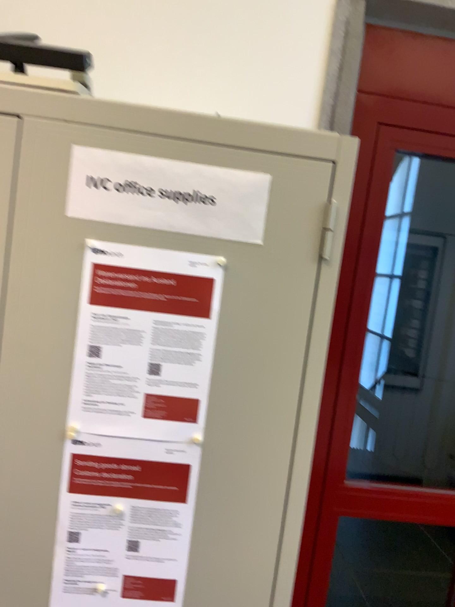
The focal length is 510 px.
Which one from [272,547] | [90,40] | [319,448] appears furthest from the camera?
[319,448]

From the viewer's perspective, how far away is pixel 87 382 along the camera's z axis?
2.56ft

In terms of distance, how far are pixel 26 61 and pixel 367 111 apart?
35.2 inches

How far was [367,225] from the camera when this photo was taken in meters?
1.39

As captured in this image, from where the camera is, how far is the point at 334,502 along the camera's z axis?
4.82ft

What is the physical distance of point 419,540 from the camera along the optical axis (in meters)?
3.34

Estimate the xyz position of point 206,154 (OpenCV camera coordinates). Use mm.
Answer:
(-31, -214, 760)

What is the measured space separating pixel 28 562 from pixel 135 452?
242mm

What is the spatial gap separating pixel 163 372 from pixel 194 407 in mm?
74

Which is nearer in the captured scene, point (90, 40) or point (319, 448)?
point (90, 40)

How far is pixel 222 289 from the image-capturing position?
0.78 meters

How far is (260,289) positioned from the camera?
79cm

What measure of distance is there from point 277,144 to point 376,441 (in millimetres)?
4412

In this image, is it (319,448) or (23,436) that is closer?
(23,436)

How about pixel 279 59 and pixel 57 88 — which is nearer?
pixel 57 88

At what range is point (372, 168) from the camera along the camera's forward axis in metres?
1.37

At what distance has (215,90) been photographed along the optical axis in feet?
4.18

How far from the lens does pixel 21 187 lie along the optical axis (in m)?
0.75

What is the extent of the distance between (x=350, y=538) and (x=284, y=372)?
117 inches

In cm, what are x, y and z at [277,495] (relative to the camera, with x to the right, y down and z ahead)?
(8, 32, 81)

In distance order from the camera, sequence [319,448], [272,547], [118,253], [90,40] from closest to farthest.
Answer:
[118,253] < [272,547] < [90,40] < [319,448]

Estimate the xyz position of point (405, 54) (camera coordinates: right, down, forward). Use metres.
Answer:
(0.48, -0.66, 1.37)

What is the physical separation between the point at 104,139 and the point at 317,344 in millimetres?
450
